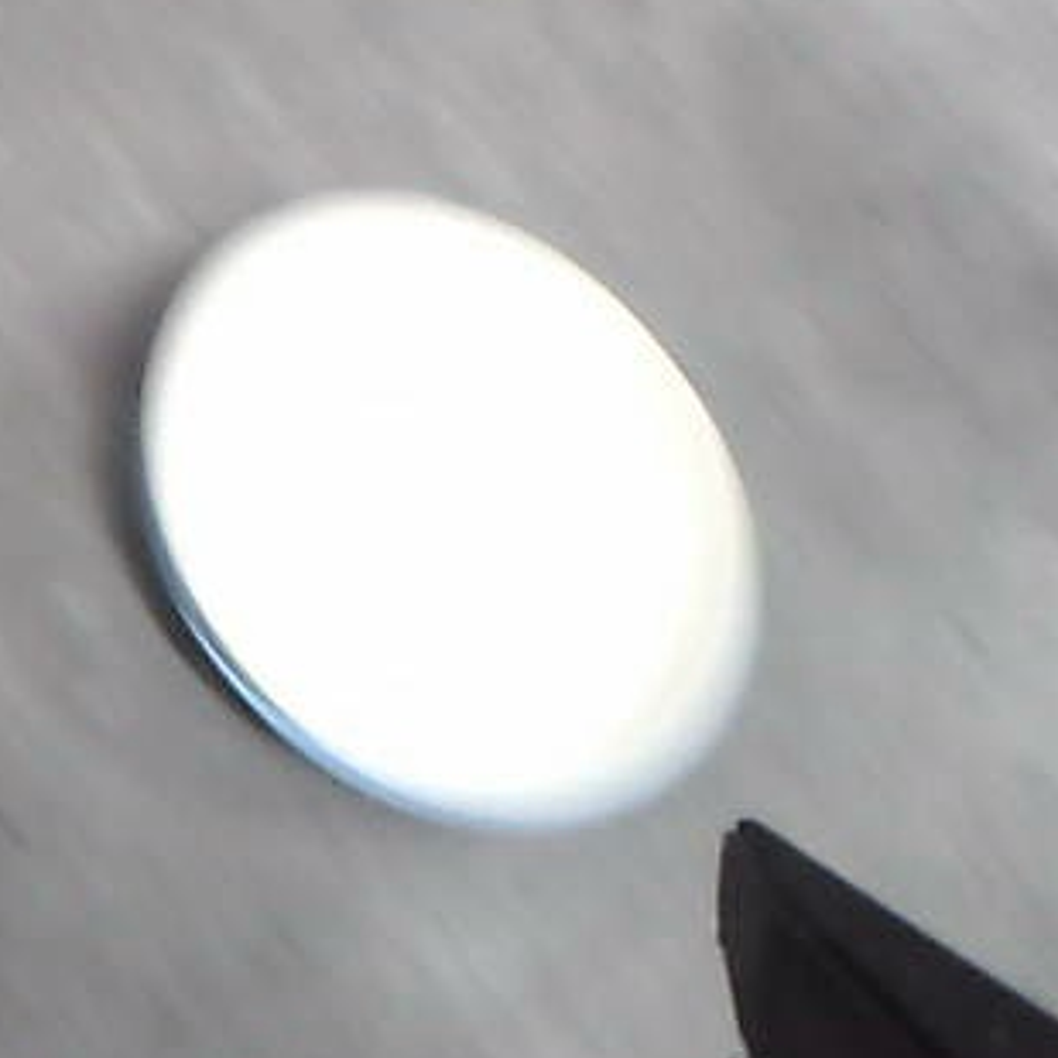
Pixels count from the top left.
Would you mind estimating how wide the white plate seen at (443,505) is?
22.6 centimetres

